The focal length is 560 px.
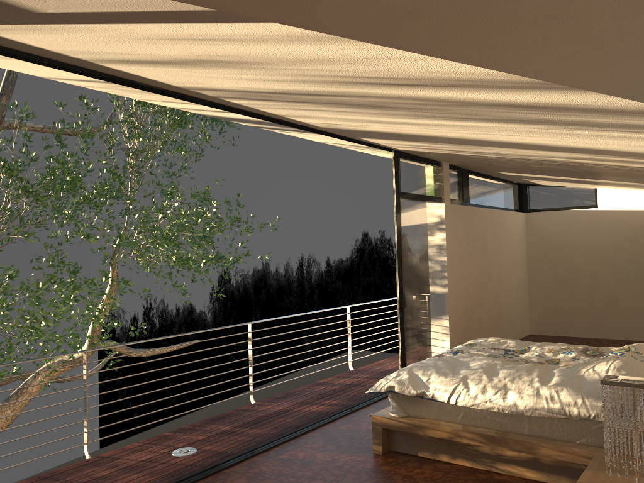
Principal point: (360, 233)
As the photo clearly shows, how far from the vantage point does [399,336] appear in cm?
571

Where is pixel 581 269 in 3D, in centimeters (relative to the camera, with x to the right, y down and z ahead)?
(340, 56, 858)

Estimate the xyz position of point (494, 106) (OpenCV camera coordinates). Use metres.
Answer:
(0.72, -0.68, 2.99)

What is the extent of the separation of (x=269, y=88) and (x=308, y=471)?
2444 mm

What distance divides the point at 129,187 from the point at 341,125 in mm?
4830

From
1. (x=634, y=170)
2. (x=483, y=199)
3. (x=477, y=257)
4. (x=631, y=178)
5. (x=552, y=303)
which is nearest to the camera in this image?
(x=634, y=170)

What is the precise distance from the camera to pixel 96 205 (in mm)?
7464

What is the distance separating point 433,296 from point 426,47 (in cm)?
457

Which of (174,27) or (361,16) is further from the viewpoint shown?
(174,27)

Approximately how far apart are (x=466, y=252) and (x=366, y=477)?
4.03 m

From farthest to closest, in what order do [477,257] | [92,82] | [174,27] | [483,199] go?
[483,199] → [477,257] → [92,82] → [174,27]

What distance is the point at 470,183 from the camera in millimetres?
7518

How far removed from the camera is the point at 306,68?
255 cm

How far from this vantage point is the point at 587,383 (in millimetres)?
3310

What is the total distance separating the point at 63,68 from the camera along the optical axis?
3040 millimetres

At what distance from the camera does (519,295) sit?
869cm

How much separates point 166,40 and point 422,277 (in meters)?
4.34

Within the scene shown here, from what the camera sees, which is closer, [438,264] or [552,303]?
[438,264]

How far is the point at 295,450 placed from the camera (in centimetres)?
405

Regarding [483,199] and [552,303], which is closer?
[483,199]

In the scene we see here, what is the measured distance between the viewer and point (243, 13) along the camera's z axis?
1857mm

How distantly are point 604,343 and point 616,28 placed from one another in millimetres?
7068

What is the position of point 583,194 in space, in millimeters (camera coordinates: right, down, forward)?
(3470, -609, 8646)
